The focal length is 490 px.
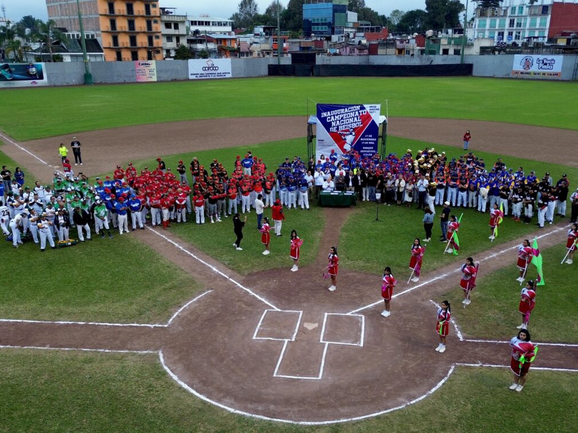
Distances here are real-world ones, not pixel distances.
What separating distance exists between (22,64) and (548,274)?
72.3 metres

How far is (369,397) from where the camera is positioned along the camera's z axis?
1074 centimetres

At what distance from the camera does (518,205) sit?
21330mm

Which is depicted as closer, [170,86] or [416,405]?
[416,405]

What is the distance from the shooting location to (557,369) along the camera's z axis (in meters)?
11.5

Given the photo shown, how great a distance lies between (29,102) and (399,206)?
4914cm

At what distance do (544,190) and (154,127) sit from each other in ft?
108

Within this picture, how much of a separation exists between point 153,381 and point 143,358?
1061 mm

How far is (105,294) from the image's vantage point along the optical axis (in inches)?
618

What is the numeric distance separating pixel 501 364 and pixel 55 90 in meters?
69.9

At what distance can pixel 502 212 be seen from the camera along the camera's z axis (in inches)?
823

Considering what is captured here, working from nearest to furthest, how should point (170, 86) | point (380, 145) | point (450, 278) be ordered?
point (450, 278), point (380, 145), point (170, 86)

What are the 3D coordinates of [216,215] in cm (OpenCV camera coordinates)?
(-327, -4, 2239)

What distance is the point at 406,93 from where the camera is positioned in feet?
203

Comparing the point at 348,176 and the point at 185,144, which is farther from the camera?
the point at 185,144

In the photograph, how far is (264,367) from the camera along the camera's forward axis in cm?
1184

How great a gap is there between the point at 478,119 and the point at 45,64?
5831cm

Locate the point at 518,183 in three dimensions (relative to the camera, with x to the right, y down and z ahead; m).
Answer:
(10.25, -1.45, 21.56)

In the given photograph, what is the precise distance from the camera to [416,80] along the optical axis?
77.8 meters

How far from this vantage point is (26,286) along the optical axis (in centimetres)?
1635

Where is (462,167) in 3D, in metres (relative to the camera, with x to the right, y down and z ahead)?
(8.40, -2.39, 23.54)

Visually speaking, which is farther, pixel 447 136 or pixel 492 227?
pixel 447 136

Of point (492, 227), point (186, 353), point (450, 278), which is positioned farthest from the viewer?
point (492, 227)
